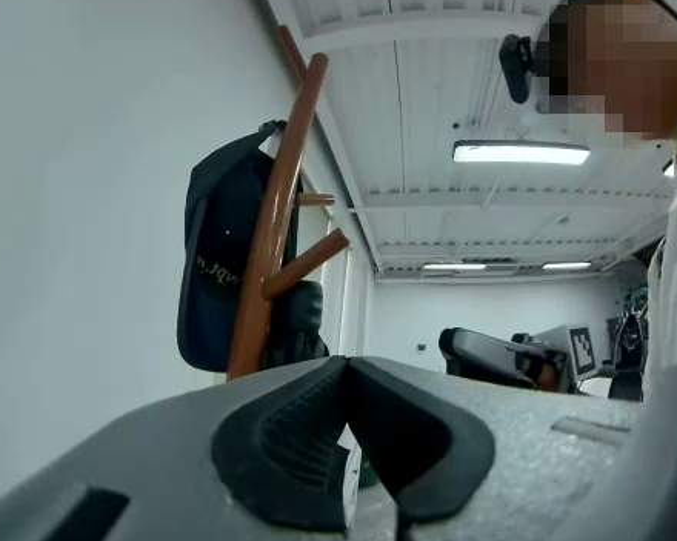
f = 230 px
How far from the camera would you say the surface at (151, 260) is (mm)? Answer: About 575 mm
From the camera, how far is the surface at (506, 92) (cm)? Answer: About 116.1 cm
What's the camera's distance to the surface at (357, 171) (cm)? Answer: About 231.5 cm
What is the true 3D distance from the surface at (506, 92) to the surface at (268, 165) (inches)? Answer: About 76.9 in
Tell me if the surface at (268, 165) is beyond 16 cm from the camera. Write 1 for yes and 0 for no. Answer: 1
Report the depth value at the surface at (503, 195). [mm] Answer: About 2277 mm
